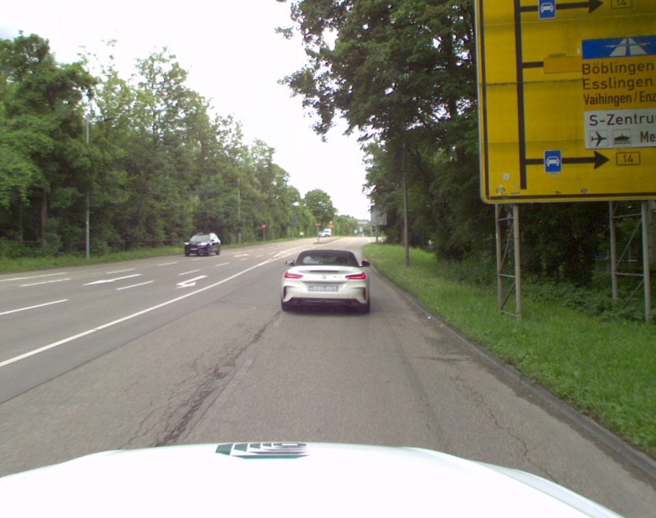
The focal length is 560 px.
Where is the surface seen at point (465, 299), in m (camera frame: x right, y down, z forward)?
(2.68, 0.79, 11.82)

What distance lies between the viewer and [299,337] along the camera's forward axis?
8.74m

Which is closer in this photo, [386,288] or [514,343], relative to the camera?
[514,343]

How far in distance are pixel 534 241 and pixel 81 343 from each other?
12641 millimetres

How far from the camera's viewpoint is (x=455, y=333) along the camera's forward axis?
9207 mm

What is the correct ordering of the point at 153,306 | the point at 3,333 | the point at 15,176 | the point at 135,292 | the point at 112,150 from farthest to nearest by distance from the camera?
the point at 112,150 > the point at 15,176 > the point at 135,292 > the point at 153,306 > the point at 3,333

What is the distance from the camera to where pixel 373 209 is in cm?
6798

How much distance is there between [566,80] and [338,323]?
559 centimetres

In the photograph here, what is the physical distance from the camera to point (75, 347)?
24.3 feet

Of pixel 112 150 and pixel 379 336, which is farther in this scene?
pixel 112 150

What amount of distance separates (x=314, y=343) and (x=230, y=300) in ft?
18.8

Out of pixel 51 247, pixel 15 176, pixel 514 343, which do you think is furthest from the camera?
pixel 51 247

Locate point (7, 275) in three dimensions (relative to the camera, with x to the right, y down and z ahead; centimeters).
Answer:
(-1278, 65, 2054)

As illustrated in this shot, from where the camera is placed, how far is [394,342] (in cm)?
836

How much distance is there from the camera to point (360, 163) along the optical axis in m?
68.1

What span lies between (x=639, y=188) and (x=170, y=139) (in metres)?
31.1

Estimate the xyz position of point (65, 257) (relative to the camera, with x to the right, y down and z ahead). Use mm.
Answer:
(-14265, -71, 28361)

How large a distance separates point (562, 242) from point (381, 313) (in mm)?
5240

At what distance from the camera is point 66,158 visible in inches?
1050

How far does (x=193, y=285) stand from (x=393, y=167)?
37.2ft

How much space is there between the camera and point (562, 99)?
38.5 ft

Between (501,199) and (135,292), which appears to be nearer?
(501,199)

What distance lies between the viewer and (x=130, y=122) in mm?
34689
